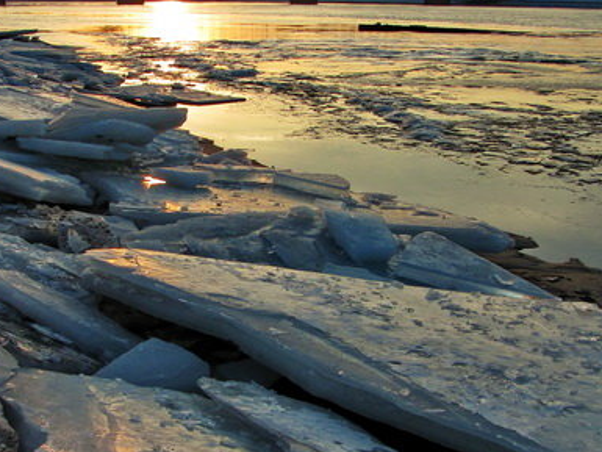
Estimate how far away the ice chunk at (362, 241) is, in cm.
372.7
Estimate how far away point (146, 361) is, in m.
2.40
